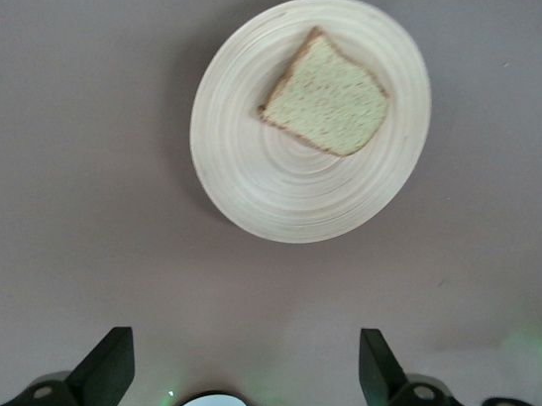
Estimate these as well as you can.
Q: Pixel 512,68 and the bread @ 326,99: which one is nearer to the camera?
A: bread @ 326,99
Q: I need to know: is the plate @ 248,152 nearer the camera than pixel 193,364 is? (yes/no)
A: Yes.
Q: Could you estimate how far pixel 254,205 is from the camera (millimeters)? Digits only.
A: 503
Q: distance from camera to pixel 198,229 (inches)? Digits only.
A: 21.1
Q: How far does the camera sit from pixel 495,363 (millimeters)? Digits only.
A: 872
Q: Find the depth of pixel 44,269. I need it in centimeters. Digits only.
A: 50.2
